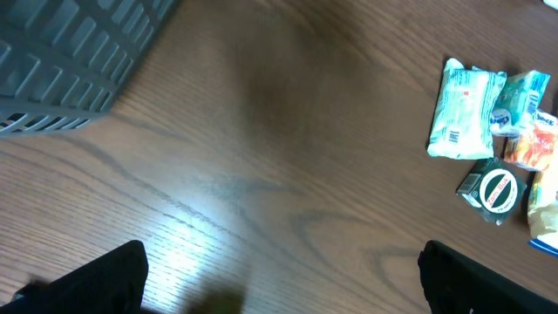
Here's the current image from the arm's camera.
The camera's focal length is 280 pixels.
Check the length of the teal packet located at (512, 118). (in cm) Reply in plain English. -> End to end, the teal packet located at (512, 118) spans about 7.8 cm.
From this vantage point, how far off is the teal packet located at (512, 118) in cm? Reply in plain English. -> The distance between the camera and the teal packet located at (512, 118) comes out to 33.4 cm.
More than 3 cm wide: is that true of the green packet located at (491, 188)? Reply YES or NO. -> YES
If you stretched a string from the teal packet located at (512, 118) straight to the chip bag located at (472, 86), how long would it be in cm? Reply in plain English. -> Between the teal packet located at (512, 118) and the chip bag located at (472, 86), the distance is 6.0 cm.
